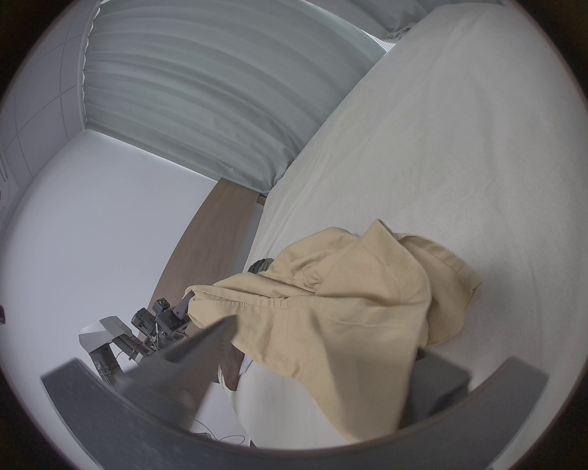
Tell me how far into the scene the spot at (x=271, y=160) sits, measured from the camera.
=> It's 119.6 centimeters away.
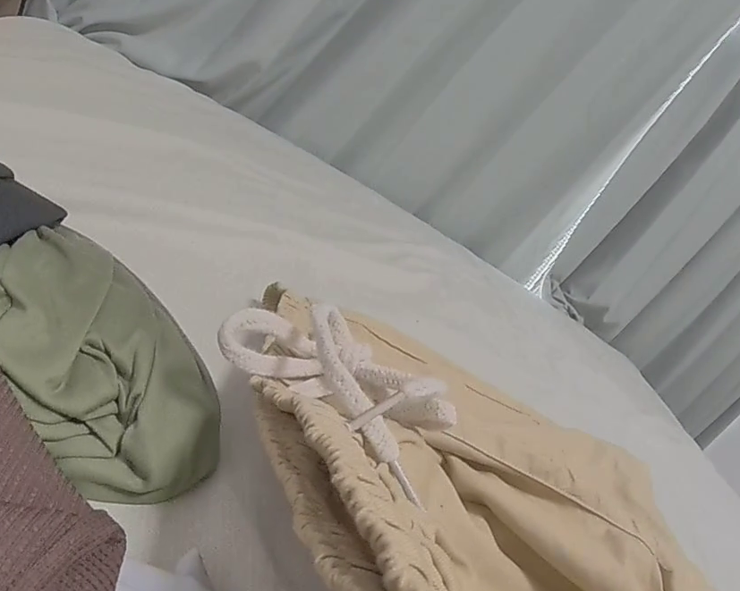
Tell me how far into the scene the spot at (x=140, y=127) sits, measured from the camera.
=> It's 53.8 centimeters away.
